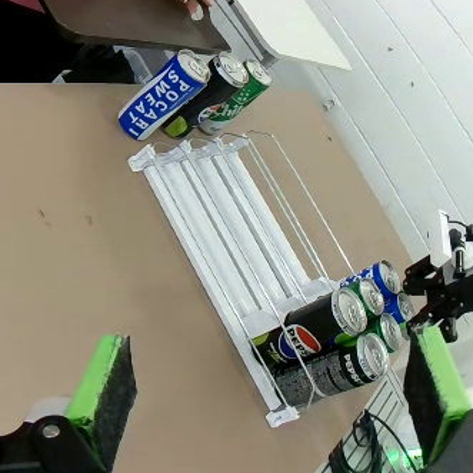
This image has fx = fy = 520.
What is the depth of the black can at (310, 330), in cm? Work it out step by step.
Real span ≈ 5.6 cm
Edges: (299, 307), (321, 351)
Span in pixels = √((321 − 299)² + (351 − 307)²) = 49 px
Depth = focal length × real span ÷ span in pixels = 520 × 5.6 ÷ 49 = 59.4 cm
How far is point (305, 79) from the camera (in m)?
2.193
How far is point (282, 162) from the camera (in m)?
0.917
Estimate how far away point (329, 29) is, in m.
2.075
